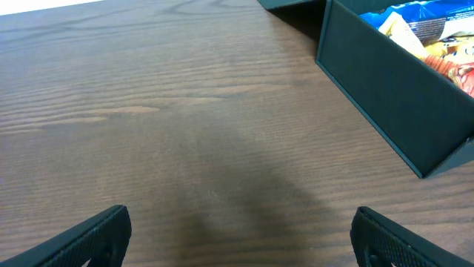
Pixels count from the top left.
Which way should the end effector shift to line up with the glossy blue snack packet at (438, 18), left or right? Right
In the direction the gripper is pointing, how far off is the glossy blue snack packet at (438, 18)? 203 mm
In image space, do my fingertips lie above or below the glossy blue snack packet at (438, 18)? Below
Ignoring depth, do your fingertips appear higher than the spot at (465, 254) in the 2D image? Yes
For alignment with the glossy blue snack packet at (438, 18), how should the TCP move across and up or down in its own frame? 207 mm to the right, 71 mm up
